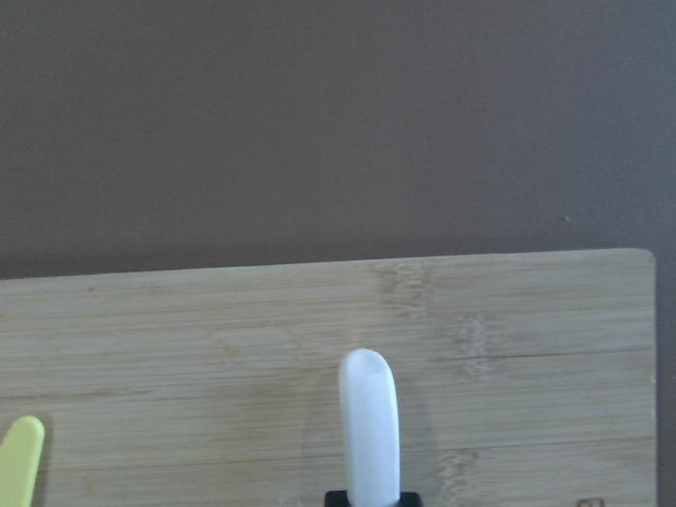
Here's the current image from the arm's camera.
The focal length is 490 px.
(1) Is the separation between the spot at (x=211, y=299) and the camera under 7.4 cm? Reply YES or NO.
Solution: NO
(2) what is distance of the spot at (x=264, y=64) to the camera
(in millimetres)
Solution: Estimated at 176 mm.
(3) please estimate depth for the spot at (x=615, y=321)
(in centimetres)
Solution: 16.6 cm.
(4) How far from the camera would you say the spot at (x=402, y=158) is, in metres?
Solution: Around 0.178 m.
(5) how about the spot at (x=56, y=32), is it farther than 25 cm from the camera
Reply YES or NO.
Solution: NO
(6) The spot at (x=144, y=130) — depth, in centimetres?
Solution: 17.6 cm.
